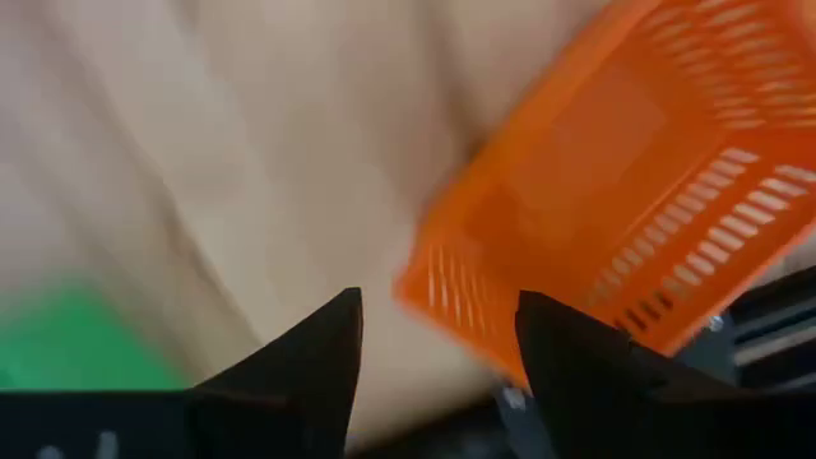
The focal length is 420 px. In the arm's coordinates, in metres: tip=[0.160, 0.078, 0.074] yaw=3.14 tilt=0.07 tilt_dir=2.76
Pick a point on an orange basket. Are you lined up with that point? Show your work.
Orange basket: at (630, 199)
Spot straight below the gripper: (416, 202)
Gap right in the picture ≈ 0.099 m
Gap up in the picture ≈ 0.001 m
Picture right, in the arm's axes = (cos(yaw), sin(yaw)) = (cos(3.14), sin(3.14)) = (-1.000, 0.002)
Picture up, in the arm's axes = (-sin(yaw), cos(yaw)) = (-0.002, -1.000)
Move = gap right × picture right + gap up × picture up = 0.099 × (-1.000, 0.002) + 0.001 × (-0.002, -1.000) = (-0.099, -0.001) m
Goal = tip + move = (0.160, 0.078) + (-0.099, -0.001) = (0.061, 0.077) m
Distance to move = √((-0.099)² + (-0.001)²) = 0.099 m
Lined up (within 0.02 m)? 0.099 ≥ 0.02, so no
